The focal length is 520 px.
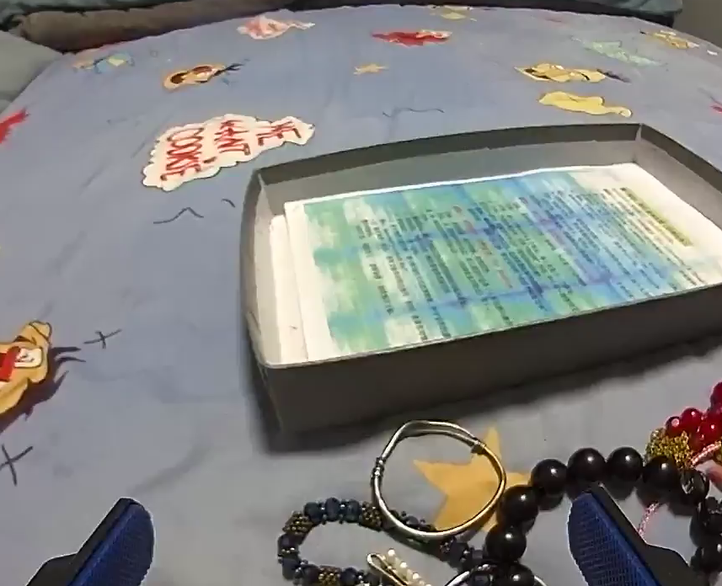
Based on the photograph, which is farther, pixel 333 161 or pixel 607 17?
pixel 607 17

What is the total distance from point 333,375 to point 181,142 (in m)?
0.360

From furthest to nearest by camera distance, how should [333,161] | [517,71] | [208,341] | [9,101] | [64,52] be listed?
[64,52], [9,101], [517,71], [333,161], [208,341]

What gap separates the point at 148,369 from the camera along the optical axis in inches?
9.04

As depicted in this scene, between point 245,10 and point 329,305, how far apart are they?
3.418 ft

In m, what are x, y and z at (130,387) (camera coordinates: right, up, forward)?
(-0.105, -0.041, 0.215)

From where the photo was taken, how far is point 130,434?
0.193 metres

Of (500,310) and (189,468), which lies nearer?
(189,468)

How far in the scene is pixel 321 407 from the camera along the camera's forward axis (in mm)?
189

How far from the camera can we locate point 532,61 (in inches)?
25.32

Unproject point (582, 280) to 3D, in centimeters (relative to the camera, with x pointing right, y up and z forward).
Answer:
(11.6, 0.9, 25.7)

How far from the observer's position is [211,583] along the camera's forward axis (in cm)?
14.9

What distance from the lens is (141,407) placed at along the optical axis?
206mm

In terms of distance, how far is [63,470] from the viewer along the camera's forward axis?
177mm

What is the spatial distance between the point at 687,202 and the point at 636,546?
0.321 metres

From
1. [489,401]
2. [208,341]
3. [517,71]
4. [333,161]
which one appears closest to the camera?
[489,401]

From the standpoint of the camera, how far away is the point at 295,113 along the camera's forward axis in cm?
49.4

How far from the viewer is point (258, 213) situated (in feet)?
1.003

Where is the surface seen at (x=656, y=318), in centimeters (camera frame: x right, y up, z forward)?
(12.5, -0.8, 19.4)

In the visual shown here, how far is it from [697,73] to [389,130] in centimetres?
59.7

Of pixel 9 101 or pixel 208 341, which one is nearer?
pixel 208 341

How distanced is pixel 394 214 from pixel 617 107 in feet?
1.081

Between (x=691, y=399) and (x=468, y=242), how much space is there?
150 millimetres
